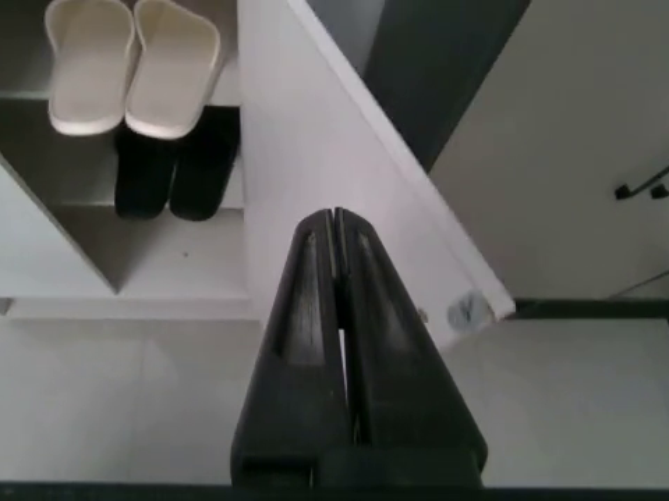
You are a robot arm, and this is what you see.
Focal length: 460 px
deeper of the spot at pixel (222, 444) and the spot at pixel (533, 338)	spot at pixel (533, 338)
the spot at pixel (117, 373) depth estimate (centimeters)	98.5
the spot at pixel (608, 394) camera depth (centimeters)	110.7
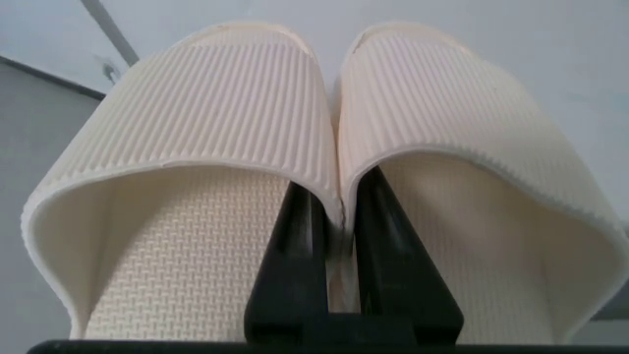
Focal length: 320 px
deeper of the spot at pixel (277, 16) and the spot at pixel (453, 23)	spot at pixel (277, 16)
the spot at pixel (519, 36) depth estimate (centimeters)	41.4
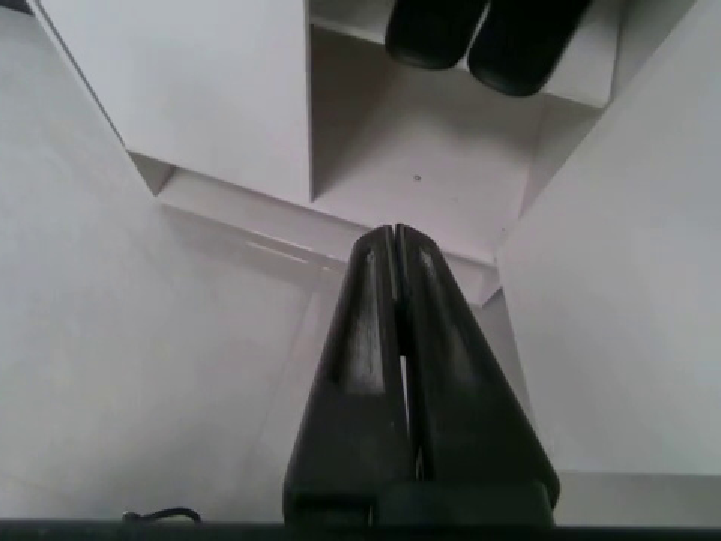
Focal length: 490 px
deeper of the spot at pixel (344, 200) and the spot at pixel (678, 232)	spot at pixel (344, 200)
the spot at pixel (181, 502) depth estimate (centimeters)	72.4
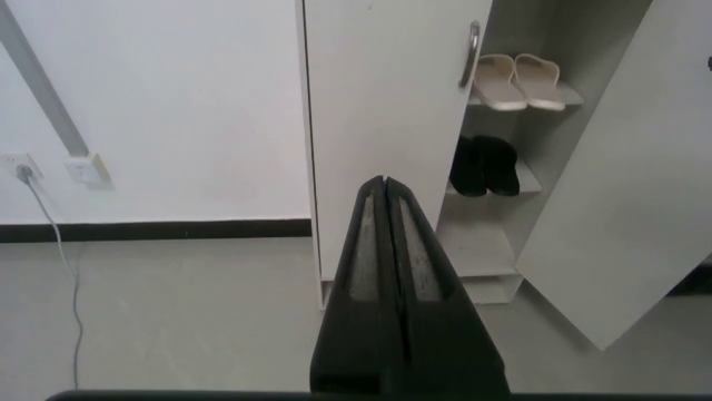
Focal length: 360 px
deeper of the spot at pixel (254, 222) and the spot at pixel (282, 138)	spot at pixel (254, 222)
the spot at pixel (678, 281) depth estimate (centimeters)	61.3
